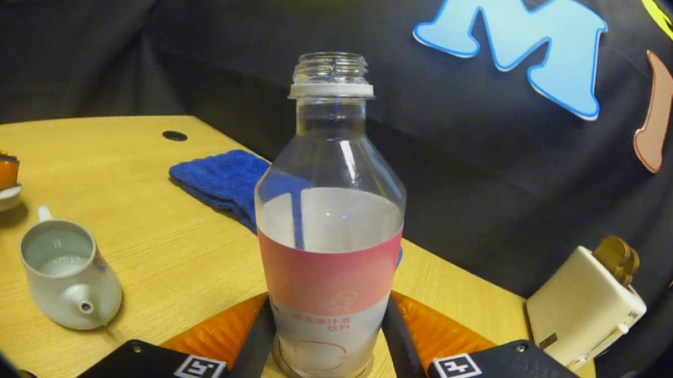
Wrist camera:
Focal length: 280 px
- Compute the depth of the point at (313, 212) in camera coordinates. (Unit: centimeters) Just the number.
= 8.8
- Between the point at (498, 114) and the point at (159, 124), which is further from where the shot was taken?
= point at (159, 124)
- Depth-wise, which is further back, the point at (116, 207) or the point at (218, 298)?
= point at (116, 207)
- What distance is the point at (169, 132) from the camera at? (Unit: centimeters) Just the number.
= 52.5
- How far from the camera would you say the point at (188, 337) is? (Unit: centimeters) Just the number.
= 8.6
